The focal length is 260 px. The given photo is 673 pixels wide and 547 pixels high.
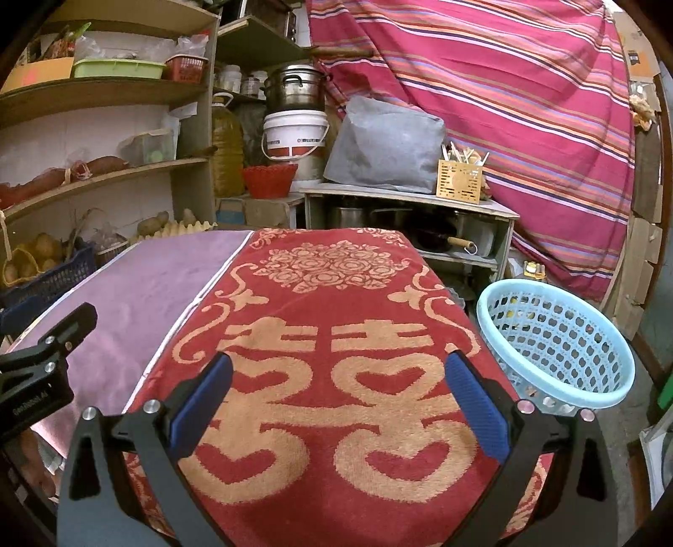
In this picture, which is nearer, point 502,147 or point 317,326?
point 317,326

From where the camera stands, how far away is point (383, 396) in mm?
184

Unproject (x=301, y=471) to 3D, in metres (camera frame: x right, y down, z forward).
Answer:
(-0.022, 0.120, 0.126)

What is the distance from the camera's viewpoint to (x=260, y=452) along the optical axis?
5.33 inches

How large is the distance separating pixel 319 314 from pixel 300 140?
946mm

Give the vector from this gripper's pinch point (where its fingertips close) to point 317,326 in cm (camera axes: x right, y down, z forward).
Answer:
(-2.2, 1.6, 14.1)

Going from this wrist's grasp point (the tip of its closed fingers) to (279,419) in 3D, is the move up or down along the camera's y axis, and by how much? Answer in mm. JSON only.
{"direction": "down", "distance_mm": 66}

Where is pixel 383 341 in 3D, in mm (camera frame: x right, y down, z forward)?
(45, 64, 244)

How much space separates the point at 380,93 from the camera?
3.118 feet

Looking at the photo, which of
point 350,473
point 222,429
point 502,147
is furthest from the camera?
point 502,147

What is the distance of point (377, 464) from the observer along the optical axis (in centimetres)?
13.1

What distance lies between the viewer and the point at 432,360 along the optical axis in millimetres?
216

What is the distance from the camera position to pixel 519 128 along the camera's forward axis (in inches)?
31.85

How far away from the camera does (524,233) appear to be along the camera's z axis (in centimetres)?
100.3

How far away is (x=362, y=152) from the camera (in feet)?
2.933

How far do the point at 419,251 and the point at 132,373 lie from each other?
878mm

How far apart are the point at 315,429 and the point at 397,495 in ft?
0.241

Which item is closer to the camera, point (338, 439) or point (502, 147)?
point (338, 439)

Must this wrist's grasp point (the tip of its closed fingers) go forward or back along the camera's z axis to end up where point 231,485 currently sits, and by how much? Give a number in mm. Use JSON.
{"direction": "back", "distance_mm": 19}

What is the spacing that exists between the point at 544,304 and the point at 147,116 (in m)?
1.326

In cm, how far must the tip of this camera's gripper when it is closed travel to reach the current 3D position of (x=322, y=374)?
9.1

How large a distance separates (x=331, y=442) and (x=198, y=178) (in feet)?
3.337

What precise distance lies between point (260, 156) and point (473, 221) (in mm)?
970

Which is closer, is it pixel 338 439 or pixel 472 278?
pixel 338 439

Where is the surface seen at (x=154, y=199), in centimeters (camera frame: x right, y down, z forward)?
(-76.4, -32.1, 84.7)

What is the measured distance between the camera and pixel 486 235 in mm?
797

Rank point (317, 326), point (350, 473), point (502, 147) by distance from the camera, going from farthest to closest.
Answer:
1. point (502, 147)
2. point (317, 326)
3. point (350, 473)
